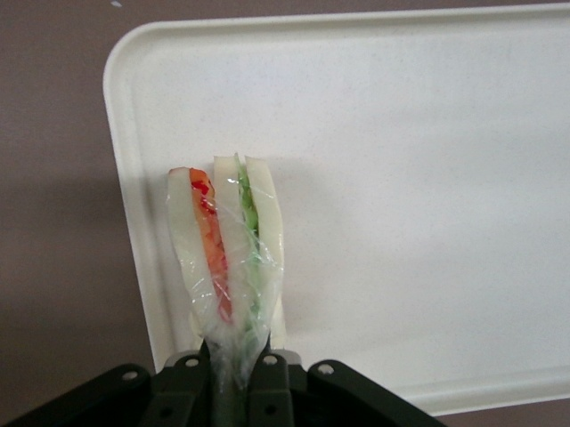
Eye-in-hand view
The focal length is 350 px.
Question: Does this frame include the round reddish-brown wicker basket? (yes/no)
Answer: no

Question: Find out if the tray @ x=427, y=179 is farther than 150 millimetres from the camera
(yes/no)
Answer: yes

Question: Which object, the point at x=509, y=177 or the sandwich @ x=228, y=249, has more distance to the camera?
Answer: the point at x=509, y=177

